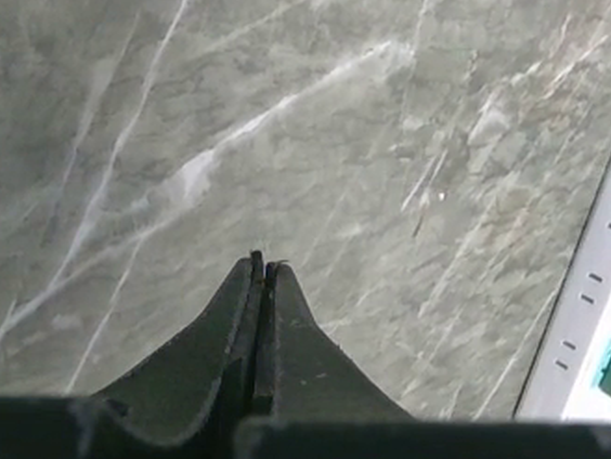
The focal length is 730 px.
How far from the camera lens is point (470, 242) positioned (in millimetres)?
328

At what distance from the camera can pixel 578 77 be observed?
325 millimetres

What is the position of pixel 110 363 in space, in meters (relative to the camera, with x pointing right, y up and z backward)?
(-0.061, -0.041, -0.228)

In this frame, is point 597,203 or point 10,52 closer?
point 10,52

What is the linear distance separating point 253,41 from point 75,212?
70 mm

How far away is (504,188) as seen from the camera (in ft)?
1.070

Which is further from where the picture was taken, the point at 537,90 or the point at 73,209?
the point at 537,90

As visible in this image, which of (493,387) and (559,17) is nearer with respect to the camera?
(559,17)

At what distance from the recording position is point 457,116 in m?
0.282

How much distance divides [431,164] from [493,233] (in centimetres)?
6.9

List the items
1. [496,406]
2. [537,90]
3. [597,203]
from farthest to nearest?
[496,406] > [597,203] > [537,90]

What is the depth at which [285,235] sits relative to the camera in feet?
0.824

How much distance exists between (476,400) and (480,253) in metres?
0.104

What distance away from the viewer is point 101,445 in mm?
39

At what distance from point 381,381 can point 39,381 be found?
164 mm

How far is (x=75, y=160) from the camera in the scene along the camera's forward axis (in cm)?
19.0

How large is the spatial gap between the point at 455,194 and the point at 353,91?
83 millimetres

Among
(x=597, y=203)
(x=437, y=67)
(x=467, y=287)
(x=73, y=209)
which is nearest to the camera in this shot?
(x=73, y=209)

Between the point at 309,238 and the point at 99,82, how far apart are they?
0.102 metres

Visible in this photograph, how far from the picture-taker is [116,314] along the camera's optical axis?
221mm

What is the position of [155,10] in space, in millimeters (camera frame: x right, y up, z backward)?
(-39, 57, -185)

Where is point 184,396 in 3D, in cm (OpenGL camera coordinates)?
(-1.3, -1.8, -8.1)

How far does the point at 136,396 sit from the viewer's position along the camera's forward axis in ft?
0.263
